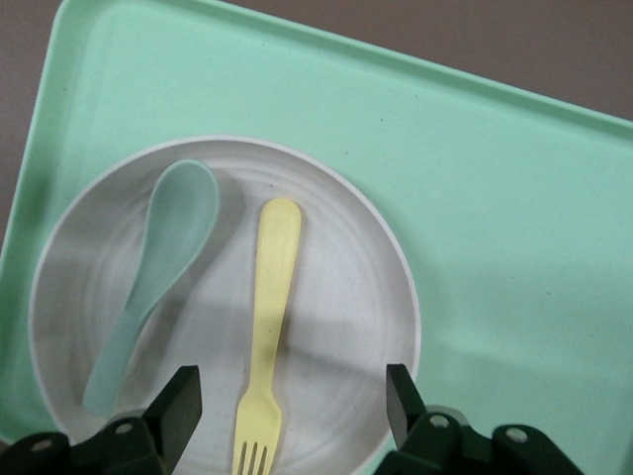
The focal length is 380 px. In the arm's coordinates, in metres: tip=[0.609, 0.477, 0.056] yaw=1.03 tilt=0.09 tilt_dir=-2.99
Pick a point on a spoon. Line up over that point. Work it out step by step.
Spoon: at (183, 208)
Where the gripper would land: (303, 342)
Offset right in the picture ≈ -0.059 m
Offset up in the picture ≈ 0.074 m
Picture right, in the arm's axes = (cos(yaw), sin(yaw)) = (cos(1.03), sin(1.03)) = (0.515, 0.857)
Picture up, in the arm's axes = (-sin(yaw), cos(yaw)) = (-0.857, 0.515)
Move = offset right · picture right + offset up · picture up = -0.059 · (0.515, 0.857) + 0.074 · (-0.857, 0.515) = (-0.094, -0.012) m
Goal = tip + move = (0.609, 0.477) + (-0.094, -0.012) = (0.515, 0.465) m
Distance to move = √((-0.094)² + (-0.012)²) = 0.095 m
Lined up to begin with (within 0.02 m)? 0.095 ≥ 0.02, so no
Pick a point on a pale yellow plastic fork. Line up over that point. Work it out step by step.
Pale yellow plastic fork: at (258, 421)
Where the gripper would land: (303, 342)
Offset right in the picture ≈ -0.024 m
Offset up in the picture ≈ -0.041 m
Picture right, in the arm's axes = (cos(yaw), sin(yaw)) = (cos(1.03), sin(1.03)) = (0.515, 0.857)
Picture up, in the arm's axes = (-sin(yaw), cos(yaw)) = (-0.857, 0.515)
Move = offset right · picture right + offset up · picture up = -0.024 · (0.515, 0.857) + (-0.041) · (-0.857, 0.515) = (0.023, -0.042) m
Goal = tip + move = (0.609, 0.477) + (0.023, -0.042) = (0.632, 0.435) m
Distance to move = √(0.023² + (-0.042)²) = 0.048 m
Lined up to begin with (within 0.02 m)? 0.048 ≥ 0.02, so no
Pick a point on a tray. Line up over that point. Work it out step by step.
Tray: at (499, 187)
Where the gripper would land: (303, 342)
Offset right in the picture ≈ 0.108 m
Offset up in the picture ≈ 0.085 m
Picture right, in the arm's axes = (cos(yaw), sin(yaw)) = (cos(1.03), sin(1.03)) = (0.515, 0.857)
Picture up, in the arm's axes = (-sin(yaw), cos(yaw)) = (-0.857, 0.515)
Move = offset right · picture right + offset up · picture up = 0.108 · (0.515, 0.857) + 0.085 · (-0.857, 0.515) = (-0.017, 0.136) m
Goal = tip + move = (0.609, 0.477) + (-0.017, 0.136) = (0.592, 0.613) m
Distance to move = √((-0.017)² + 0.136²) = 0.137 m
Lined up to begin with (within 0.02 m)? 0.137 ≥ 0.02, so no
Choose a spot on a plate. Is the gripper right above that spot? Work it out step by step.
Plate: at (352, 316)
Where the gripper would land: (303, 342)
Offset right in the picture ≈ 0.028 m
Offset up in the picture ≈ 0.014 m
Picture right, in the arm's axes = (cos(yaw), sin(yaw)) = (cos(1.03), sin(1.03)) = (0.515, 0.857)
Picture up, in the arm's axes = (-sin(yaw), cos(yaw)) = (-0.857, 0.515)
Move = offset right · picture right + offset up · picture up = 0.028 · (0.515, 0.857) + 0.014 · (-0.857, 0.515) = (0.002, 0.031) m
Goal = tip + move = (0.609, 0.477) + (0.002, 0.031) = (0.611, 0.508) m
Distance to move = √(0.002² + 0.031²) = 0.031 m
Lined up (within 0.02 m)? 0.031 ≥ 0.02, so no
